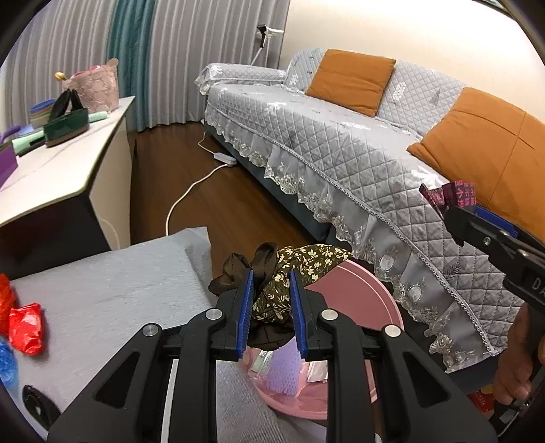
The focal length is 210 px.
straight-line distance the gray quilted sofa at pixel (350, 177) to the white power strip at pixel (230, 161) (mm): 765
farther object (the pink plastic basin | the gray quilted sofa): gray quilted sofa
